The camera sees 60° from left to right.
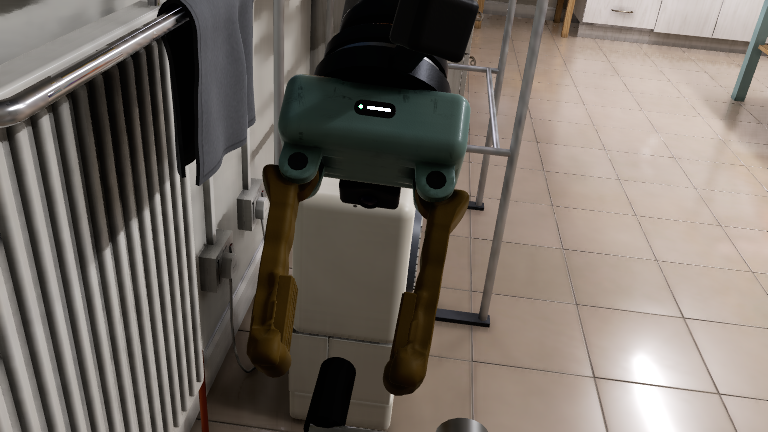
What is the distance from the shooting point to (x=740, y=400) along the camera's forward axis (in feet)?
5.27

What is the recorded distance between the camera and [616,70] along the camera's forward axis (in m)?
4.08

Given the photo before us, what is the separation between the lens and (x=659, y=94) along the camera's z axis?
146.49 inches

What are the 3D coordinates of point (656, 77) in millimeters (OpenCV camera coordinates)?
(1653, -840, 4016)

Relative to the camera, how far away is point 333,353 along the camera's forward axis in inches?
52.27

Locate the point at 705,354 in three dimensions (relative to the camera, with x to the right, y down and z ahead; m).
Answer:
(0.850, 0.366, 1.750)

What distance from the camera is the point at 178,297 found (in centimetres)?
102.7

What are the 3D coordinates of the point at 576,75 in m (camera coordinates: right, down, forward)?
(1.140, -0.832, 3.921)

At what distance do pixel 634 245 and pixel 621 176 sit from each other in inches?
22.15

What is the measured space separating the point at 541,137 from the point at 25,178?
2.65m

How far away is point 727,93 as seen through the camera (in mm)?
3840

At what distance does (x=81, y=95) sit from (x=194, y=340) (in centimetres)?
58.5

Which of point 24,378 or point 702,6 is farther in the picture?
point 702,6

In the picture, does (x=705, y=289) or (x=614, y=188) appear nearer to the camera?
(x=705, y=289)

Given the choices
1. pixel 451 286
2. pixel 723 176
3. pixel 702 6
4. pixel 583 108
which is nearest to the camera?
pixel 451 286

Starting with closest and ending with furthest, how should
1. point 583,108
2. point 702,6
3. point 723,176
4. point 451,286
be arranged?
point 451,286, point 723,176, point 583,108, point 702,6

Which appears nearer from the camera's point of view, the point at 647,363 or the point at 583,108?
the point at 647,363

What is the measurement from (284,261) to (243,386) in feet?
4.31

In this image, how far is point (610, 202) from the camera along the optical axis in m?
2.49

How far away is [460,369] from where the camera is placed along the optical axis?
162.7 centimetres

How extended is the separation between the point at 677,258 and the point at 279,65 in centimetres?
145.6

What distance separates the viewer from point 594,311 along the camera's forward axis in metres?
1.88

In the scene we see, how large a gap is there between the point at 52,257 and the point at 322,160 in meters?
0.48
